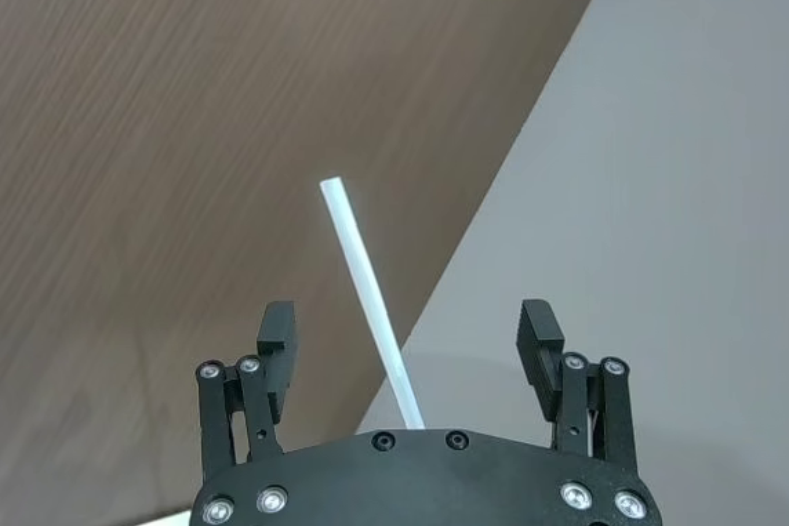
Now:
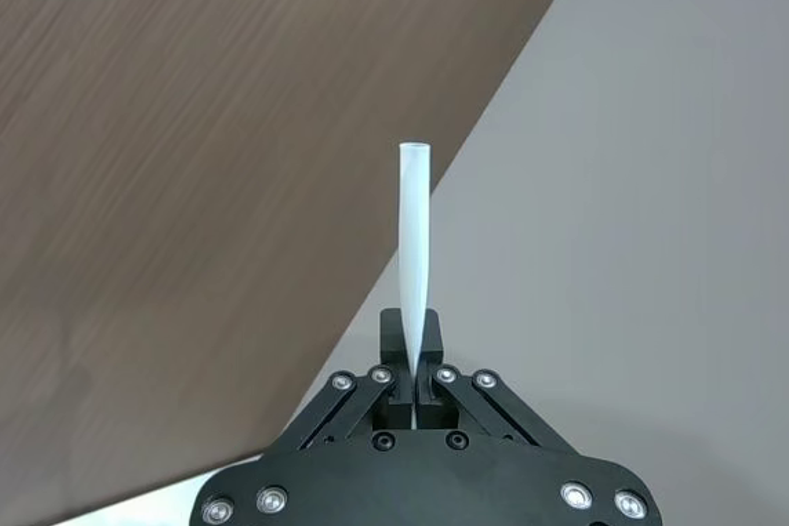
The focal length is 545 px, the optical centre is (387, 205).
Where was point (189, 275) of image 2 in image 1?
[253, 296]
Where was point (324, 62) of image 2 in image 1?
[359, 101]
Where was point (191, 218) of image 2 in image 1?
[251, 246]
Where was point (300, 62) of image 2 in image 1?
[337, 104]
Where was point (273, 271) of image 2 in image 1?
[328, 291]
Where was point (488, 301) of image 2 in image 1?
hidden
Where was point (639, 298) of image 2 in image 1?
[686, 302]
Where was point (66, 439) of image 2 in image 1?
[157, 444]
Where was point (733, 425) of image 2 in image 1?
out of view
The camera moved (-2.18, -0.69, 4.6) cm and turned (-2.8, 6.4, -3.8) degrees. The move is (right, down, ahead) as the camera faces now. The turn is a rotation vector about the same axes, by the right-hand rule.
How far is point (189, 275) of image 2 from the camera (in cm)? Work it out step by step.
In image 1: (253, 296)
Lens distortion: small
Without the rotation = (253, 296) rotated by (2.8, -6.4, 3.8) degrees = (182, 260)
Parallax in y = 260 - 275 = -15 px
Pixels from centre = 260 - 205 = 55 px
Depth = (focal length * move down - pixels from centre * move ahead) / parallax = (545 * (-0.69) - 55 * 4.6) / (-15) = (-376.05 - 253) / (-15) = -629.05 / (-15) = 41.9 cm
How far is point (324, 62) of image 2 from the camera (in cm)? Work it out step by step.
In image 1: (359, 101)
Lens distortion: small
Without the rotation = (359, 101) rotated by (2.8, -6.4, 3.8) degrees = (305, 68)
Parallax in x = 305 - 324 = -19 px
Pixels from centre = 305 - 387 = -82 px
Depth = (focal length * move right - pixels from centre * move ahead) / parallax = (545 * (-2.18) - (-82) * 4.6) / (-19) = (-1188.1 - (-377.2)) / (-19) = -810.9 / (-19) = 42.7 cm
